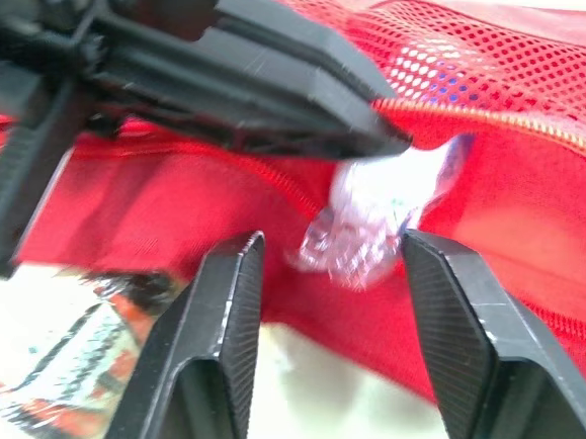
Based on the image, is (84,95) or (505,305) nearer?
(505,305)

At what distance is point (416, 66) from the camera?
113 mm

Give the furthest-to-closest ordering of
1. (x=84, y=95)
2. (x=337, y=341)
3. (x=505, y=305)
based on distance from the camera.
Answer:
(x=337, y=341)
(x=84, y=95)
(x=505, y=305)

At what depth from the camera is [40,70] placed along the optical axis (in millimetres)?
79

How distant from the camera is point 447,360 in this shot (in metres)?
0.07

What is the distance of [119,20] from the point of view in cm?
7.4

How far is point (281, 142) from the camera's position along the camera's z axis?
8.8 cm

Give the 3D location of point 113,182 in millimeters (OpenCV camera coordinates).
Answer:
(-51, -11, 112)

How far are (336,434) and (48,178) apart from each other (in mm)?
98

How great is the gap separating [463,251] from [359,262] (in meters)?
0.03

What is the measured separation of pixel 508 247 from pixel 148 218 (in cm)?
10.5

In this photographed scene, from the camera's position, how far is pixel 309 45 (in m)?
0.08

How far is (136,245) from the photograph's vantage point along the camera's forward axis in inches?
4.20

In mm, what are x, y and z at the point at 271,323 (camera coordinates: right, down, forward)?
(-6, 31, 117)

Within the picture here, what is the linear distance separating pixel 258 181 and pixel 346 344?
0.177 ft

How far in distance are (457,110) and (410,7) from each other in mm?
81

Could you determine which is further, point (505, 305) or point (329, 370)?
point (329, 370)

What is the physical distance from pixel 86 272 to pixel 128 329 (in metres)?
0.02

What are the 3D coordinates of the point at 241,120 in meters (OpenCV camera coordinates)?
(-0.010, -0.020, 0.080)

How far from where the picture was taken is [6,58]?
76 millimetres

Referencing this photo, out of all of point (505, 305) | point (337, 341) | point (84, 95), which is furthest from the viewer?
point (337, 341)

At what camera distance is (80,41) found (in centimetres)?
7.4
